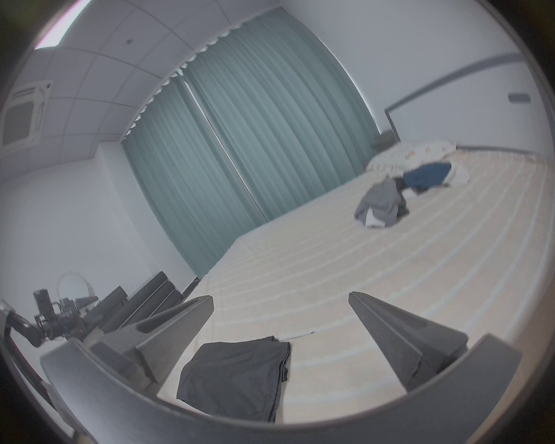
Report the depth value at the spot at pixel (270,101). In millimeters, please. 1371 mm
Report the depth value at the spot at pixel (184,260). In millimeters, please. 2269 mm
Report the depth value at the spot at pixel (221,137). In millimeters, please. 1564 mm
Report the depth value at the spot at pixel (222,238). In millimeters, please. 2026 mm
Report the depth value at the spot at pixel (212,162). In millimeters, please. 1676 mm
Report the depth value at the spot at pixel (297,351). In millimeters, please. 264 mm
